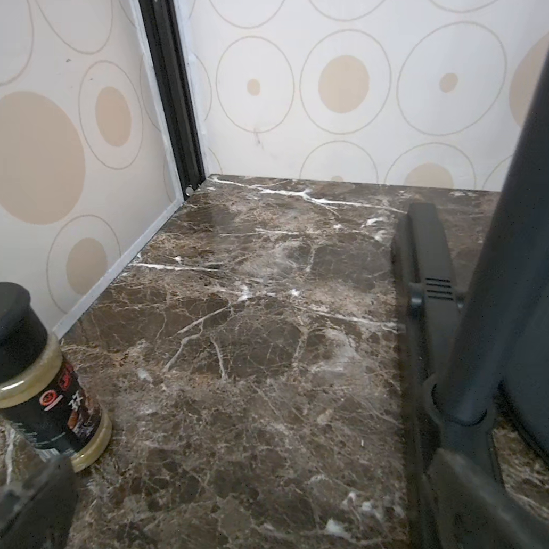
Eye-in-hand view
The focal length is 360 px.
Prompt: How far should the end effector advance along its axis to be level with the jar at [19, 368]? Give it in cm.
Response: about 6.2 centimetres

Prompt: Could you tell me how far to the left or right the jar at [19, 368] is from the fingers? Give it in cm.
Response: left 10.5 centimetres

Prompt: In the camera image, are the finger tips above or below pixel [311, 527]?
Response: above

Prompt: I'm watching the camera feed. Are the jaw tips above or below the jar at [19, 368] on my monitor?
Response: below

